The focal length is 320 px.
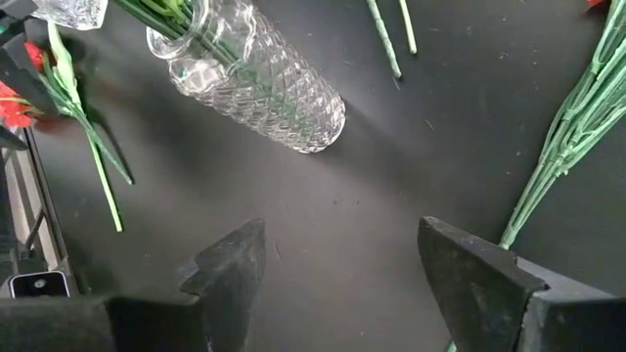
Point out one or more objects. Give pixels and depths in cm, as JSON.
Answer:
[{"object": "vase", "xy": [256, 78], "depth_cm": 14.5}]

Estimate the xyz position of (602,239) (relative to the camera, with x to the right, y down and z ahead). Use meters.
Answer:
(0.146, 0.033, 0.162)

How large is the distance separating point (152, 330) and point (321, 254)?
184 millimetres

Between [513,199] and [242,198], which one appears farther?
[242,198]

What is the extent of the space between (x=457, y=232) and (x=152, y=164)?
30.8 centimetres

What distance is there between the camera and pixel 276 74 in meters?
0.154

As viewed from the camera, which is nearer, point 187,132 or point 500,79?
point 500,79

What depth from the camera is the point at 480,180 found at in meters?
0.190

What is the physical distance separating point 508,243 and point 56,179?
47.9cm

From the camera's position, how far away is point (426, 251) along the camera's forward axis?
3.88 inches

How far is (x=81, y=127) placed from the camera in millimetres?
380

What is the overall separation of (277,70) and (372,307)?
0.155 metres

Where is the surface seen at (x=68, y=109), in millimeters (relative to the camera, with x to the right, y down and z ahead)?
(-292, -78, 366)

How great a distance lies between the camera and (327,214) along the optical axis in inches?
8.99

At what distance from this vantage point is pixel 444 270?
0.289 feet

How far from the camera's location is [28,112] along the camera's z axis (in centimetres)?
41.5

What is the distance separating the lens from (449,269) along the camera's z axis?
0.085 m
